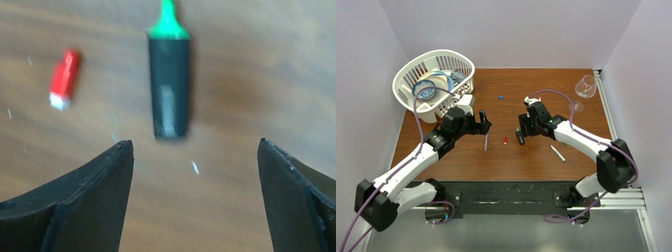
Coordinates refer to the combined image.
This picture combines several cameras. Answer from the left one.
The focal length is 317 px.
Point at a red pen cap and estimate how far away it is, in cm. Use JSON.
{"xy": [63, 78], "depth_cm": 22.0}
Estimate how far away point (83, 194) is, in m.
0.087
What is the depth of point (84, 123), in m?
0.239
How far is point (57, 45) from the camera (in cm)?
22.7
